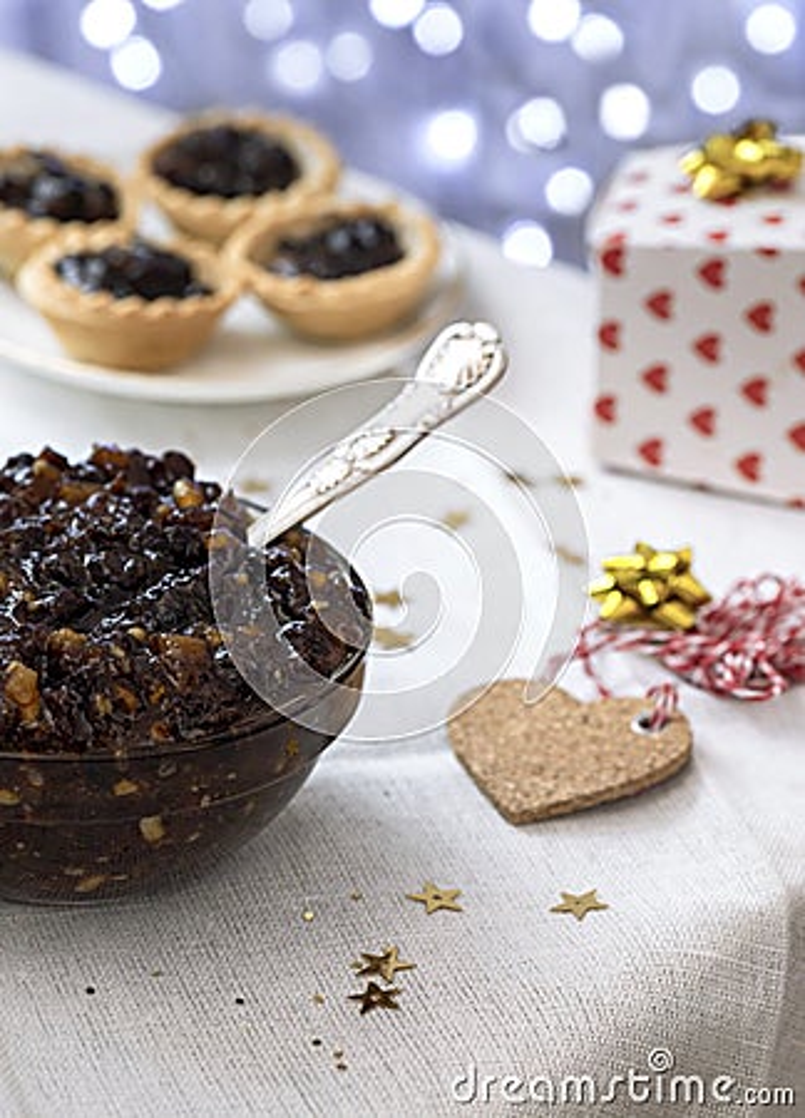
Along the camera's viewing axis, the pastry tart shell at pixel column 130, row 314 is 91.6 cm out.
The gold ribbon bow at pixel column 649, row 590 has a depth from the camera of 80.3 cm.
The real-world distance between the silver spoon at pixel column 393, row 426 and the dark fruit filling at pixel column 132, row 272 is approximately 25.1 cm.
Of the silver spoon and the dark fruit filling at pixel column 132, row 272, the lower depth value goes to the silver spoon.
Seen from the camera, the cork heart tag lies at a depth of 75.4 cm.
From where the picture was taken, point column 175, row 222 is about 103.0 cm away.
